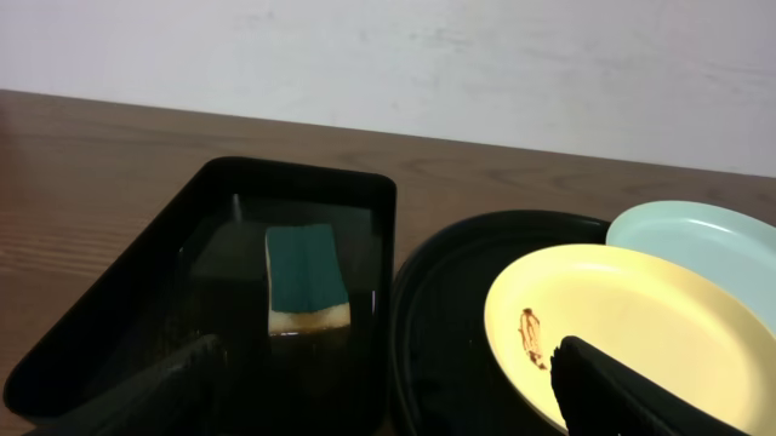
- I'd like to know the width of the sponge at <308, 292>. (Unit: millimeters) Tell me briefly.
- The sponge at <308, 292> measures 50 millimeters across.
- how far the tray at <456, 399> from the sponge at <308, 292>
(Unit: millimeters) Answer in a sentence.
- In the real scene, the tray at <456, 399> and the sponge at <308, 292> are separated by 121 millimeters, point to point.
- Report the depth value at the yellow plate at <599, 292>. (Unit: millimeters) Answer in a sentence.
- Relative to the camera, the yellow plate at <599, 292> sits at a depth of 323 millimeters.
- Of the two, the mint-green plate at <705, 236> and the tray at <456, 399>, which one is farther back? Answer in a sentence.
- Between the tray at <456, 399> and the mint-green plate at <705, 236>, the one that lies farther from the camera is the mint-green plate.
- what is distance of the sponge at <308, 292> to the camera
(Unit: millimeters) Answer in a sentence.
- The z-distance from the camera to the sponge at <308, 292> is 275 millimeters.
